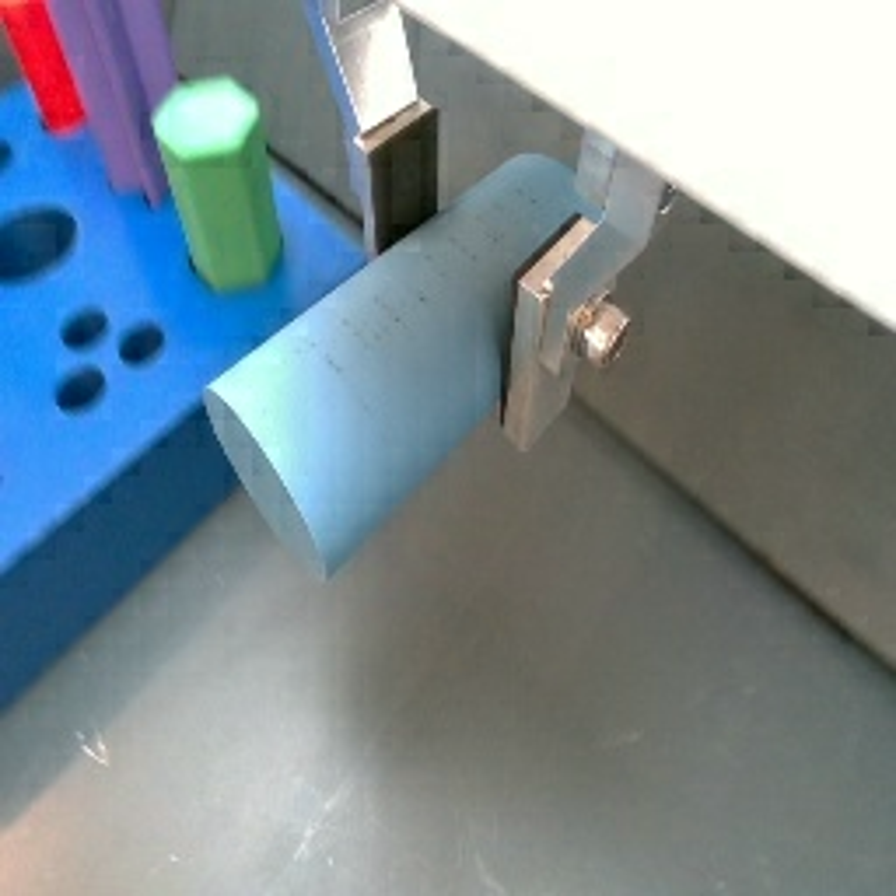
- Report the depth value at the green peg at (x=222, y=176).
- It's roughly 8.3 inches from the lens.
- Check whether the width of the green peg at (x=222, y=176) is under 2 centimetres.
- No
